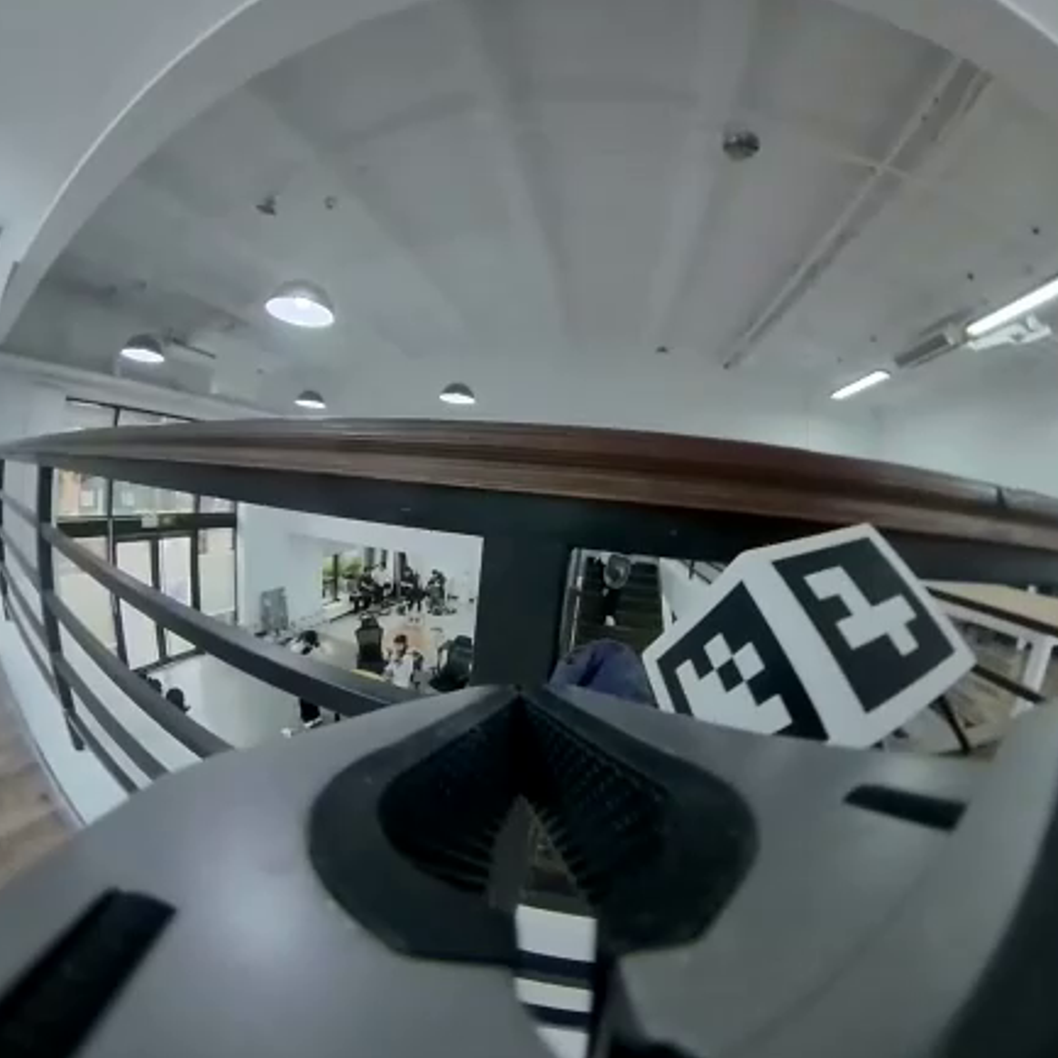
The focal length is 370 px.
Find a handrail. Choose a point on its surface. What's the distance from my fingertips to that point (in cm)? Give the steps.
Where the fingertips would meet: at (543, 676), depth ≈ 11.0 cm
Handrail: at (582, 463), depth ≈ 24.5 cm
Ahead = object depth - fingertip depth = 24.5 - 11.0 = 13.5 cm
Right of the fingertips ≈ 3.5 cm
Down from the fingertips ≈ -8.2 cm
Total distance = √(ahead² + right² + down²) = √(13.5² + 3.5² + (-8.2)²) = 16.2 cm
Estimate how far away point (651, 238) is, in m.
3.252
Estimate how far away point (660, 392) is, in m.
6.075
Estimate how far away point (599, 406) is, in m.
6.372
